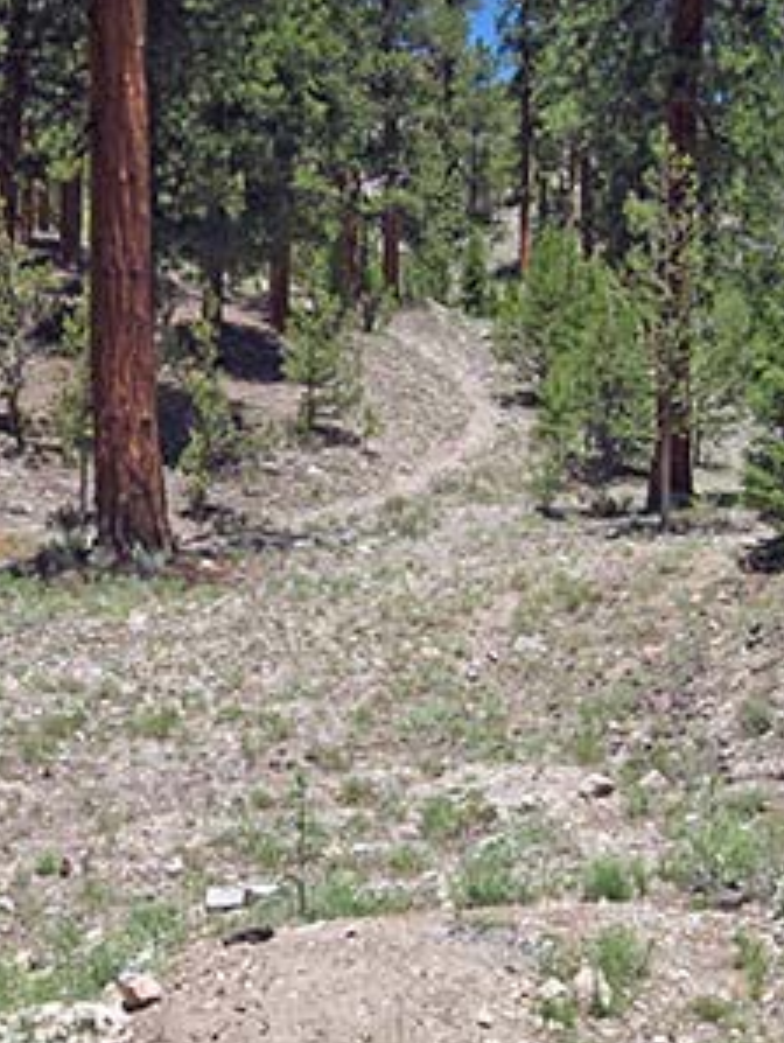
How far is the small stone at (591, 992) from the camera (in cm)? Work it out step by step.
Edges: (579, 966), (604, 1015)
True size ~ 16.5 cm
Size in pixels = sqrt((604 - 579)**2 + (1015 - 966)**2) = 55 px
Focal length ~ 1510 px
Distance = focal length * true size / size in pixels = 1510 * 16.5 / 55 = 453.0 cm
